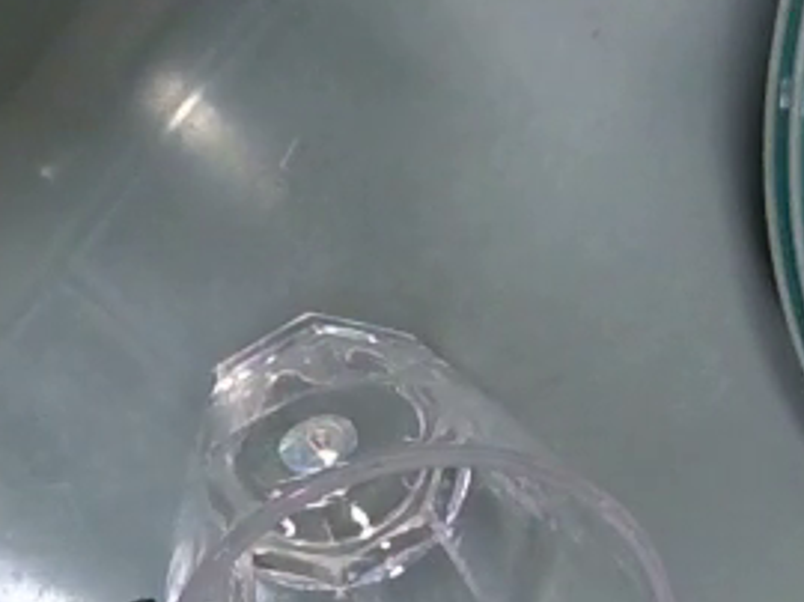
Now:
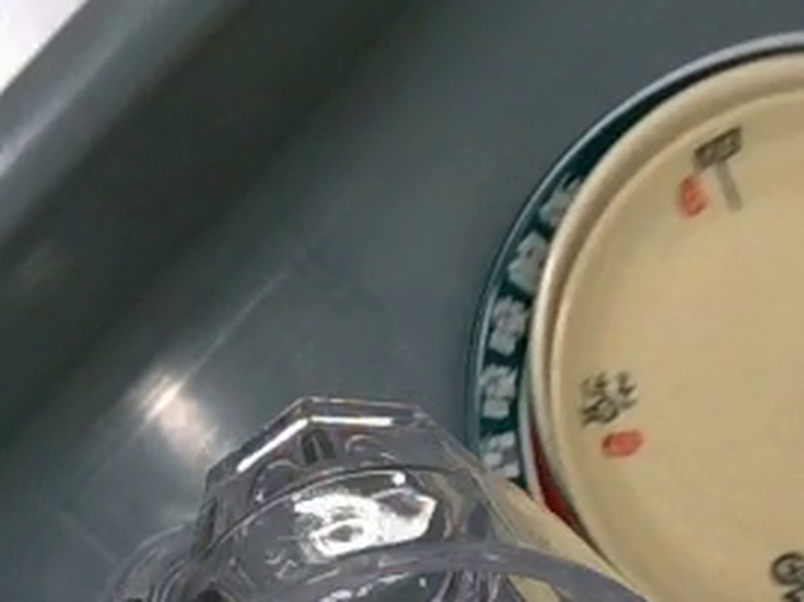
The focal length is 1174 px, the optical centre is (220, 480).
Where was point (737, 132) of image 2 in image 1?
out of view
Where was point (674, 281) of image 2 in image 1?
out of view
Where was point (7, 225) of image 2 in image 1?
out of view
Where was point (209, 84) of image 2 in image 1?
out of view
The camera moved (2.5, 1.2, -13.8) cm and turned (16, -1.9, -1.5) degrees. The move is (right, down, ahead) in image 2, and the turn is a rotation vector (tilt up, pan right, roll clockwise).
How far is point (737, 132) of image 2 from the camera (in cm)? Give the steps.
In image 1: out of view, so can't triangulate
Estimated depth ≈ 30.5 cm
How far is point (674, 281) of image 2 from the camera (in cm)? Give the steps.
In image 1: out of view, so can't triangulate
Estimated depth ≈ 31.3 cm
